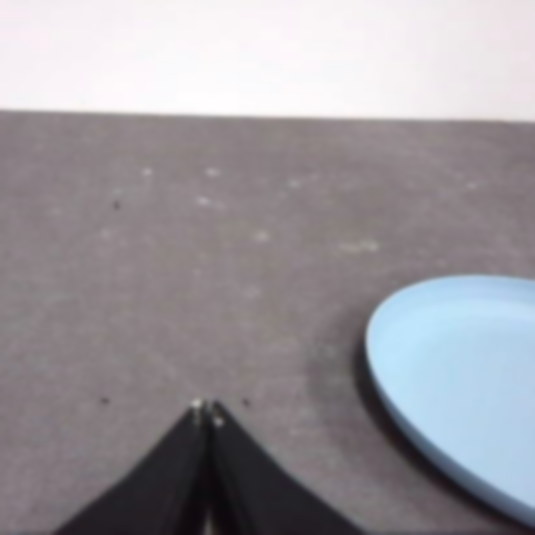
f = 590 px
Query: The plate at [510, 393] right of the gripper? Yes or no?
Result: Yes
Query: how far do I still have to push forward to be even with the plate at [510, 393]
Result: About 168mm
